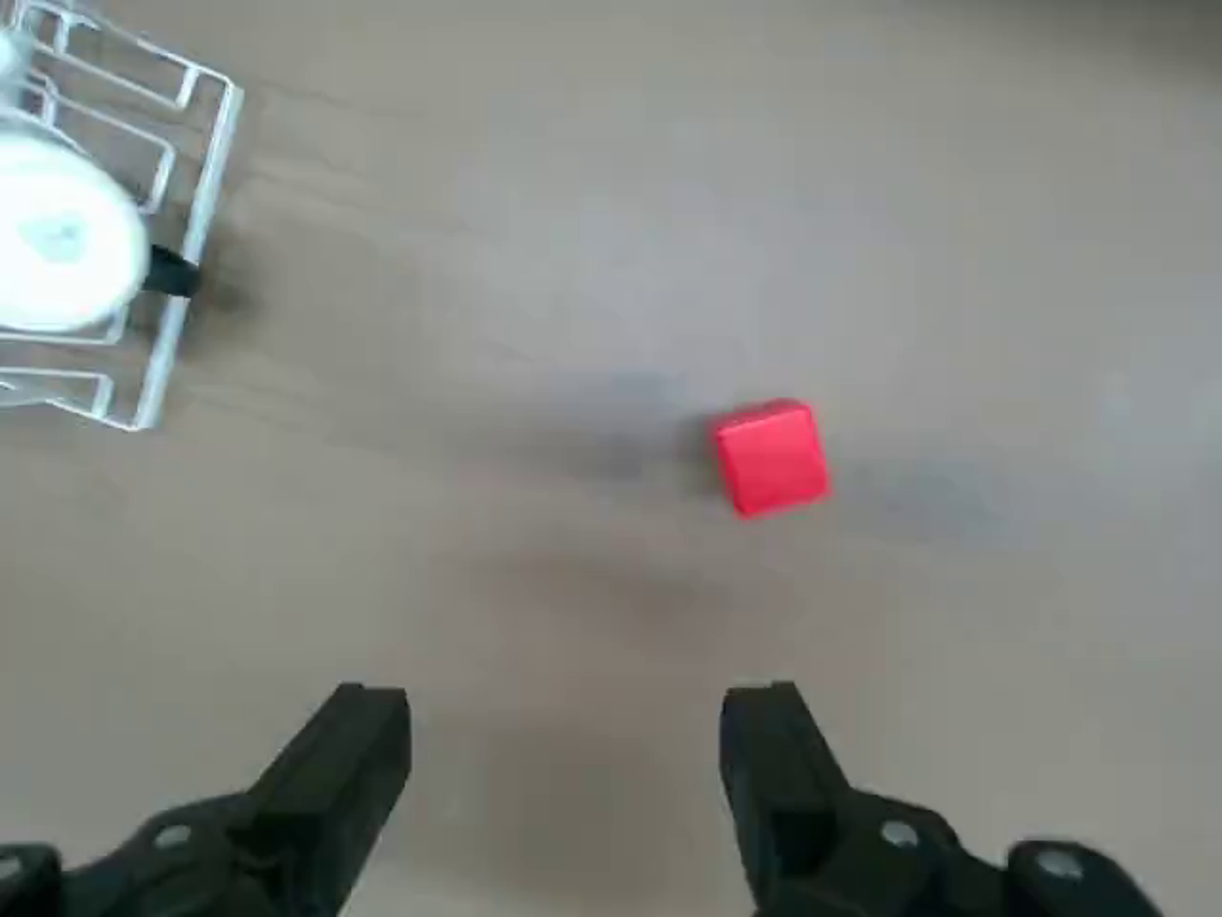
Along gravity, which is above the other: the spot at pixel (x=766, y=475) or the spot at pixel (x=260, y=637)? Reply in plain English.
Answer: The spot at pixel (x=766, y=475) is higher.
